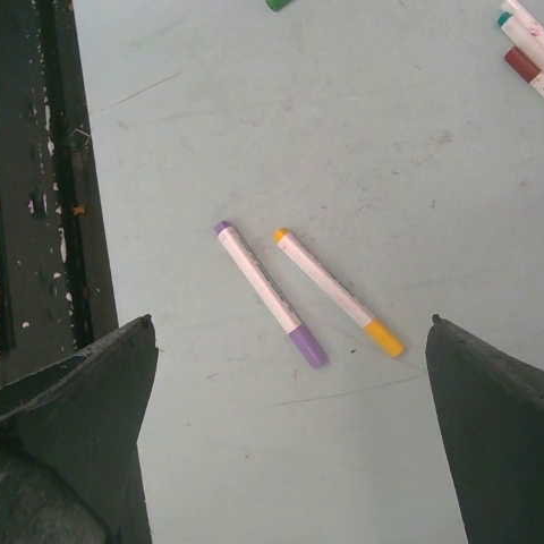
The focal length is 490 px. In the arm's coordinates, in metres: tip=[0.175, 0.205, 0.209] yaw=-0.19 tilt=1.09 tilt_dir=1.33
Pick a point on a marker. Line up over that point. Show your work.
Marker: at (296, 331)
Where the gripper would land: (266, 350)
Error right in the picture ~ 0.021 m
Error up in the picture ~ 0.013 m
Picture right, in the arm's axes = (cos(yaw), sin(yaw)) = (cos(-0.19), sin(-0.19)) = (0.982, -0.189)
Picture up, in the arm's axes = (-sin(yaw), cos(yaw)) = (0.189, 0.982)
Move = error right * picture right + error up * picture up = 0.021 * (0.982, -0.189) + 0.013 * (0.189, 0.982) = (0.023, 0.009) m
Target = tip + move = (0.175, 0.205) + (0.023, 0.009) = (0.198, 0.214) m
Distance to move = sqrt(0.023**2 + 0.009**2) = 0.025 m
Lined up before the move (within 0.02 m)? 0.025 >= 0.02, so no
